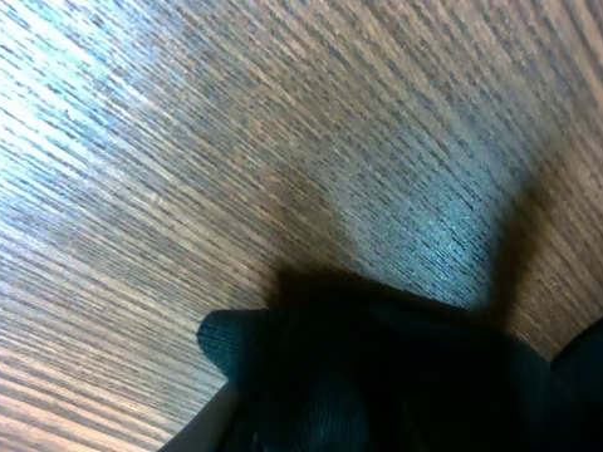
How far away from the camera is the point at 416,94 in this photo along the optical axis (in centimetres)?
6.5

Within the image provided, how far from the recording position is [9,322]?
0.288ft

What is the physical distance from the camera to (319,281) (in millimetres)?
85

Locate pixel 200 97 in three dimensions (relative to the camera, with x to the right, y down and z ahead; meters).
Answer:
(-0.016, -0.020, 0.064)

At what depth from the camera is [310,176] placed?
0.072 m

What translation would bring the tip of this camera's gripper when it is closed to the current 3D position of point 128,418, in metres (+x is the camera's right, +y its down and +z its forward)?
(-0.050, 0.015, 0.011)

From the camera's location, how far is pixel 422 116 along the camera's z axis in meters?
0.067

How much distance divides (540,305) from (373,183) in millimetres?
53

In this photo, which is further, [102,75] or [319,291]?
[319,291]

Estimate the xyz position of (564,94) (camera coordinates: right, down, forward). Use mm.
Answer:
(44, -22, 65)

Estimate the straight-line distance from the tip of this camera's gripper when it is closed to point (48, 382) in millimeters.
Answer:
65

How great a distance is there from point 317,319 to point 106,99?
0.055 metres

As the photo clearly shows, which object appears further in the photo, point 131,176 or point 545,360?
point 545,360

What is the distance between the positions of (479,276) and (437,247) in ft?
0.044

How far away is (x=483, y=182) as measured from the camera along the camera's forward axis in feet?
0.242

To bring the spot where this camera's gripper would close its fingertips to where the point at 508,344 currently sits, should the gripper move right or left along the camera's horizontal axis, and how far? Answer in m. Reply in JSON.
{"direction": "right", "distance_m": 0.044}

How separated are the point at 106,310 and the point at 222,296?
0.079 feet

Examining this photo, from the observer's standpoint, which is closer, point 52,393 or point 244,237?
point 244,237

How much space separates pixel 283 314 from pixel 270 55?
0.050 meters

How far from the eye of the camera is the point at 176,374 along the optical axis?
0.098 m

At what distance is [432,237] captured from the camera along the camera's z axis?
0.080 metres

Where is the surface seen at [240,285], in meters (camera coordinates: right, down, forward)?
(-0.012, 0.012, 0.085)

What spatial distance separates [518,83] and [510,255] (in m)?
0.036

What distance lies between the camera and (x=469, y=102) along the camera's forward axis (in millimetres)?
66
